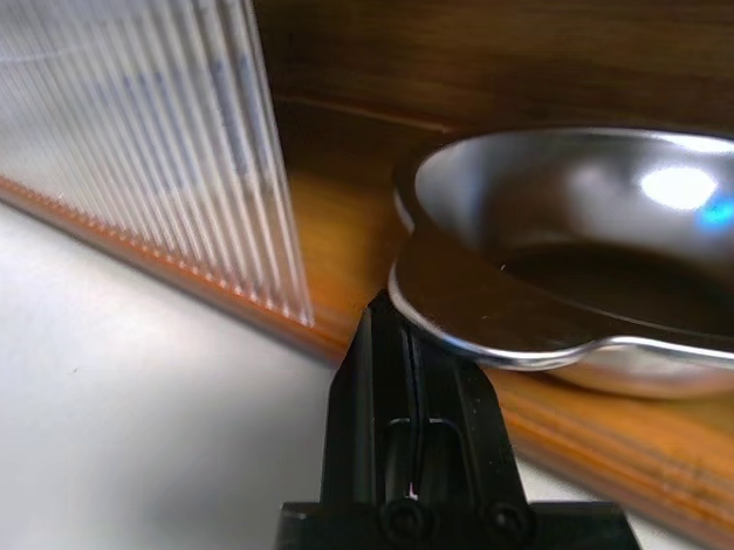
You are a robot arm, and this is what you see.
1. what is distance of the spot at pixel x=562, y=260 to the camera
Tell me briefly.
Its depth is about 18.3 cm.
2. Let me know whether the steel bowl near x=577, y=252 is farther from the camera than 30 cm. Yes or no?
no
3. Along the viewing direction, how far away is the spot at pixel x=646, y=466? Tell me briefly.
About 10.6 cm from the camera.
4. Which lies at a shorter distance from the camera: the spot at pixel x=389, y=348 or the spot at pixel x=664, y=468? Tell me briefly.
The spot at pixel x=389, y=348.
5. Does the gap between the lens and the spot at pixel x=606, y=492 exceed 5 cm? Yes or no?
yes
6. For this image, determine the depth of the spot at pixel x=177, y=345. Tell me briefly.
About 17.2 cm.
